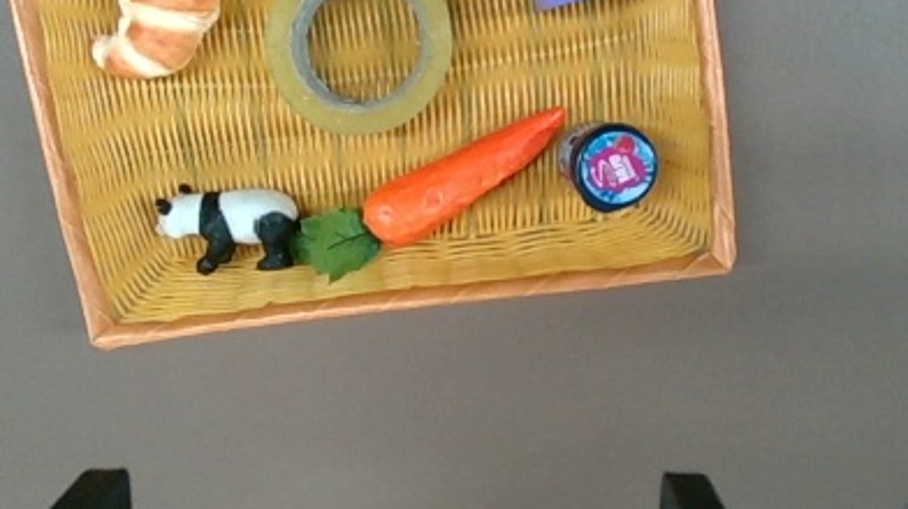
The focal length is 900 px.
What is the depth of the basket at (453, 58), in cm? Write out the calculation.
Real size ~ 39.6 cm
Endpoints: (36, 112), (714, 25)
Size in the image = sqrt((714 - 36)**2 + (112 - 25)**2) = 684 px
Depth = focal length * real size / size in the image = 900 * 39.6 / 684 = 52.1 cm
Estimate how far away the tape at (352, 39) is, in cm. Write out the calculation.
Real size ~ 11.0 cm
Endpoints: (265, 39), (452, 39)
Size in the image = 452 - 265 = 187 px
Depth = focal length * real size / size in the image = 900 * 11.0 / 187 = 52.9 cm
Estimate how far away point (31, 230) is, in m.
0.591
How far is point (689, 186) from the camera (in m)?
0.550
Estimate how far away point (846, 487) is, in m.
0.622
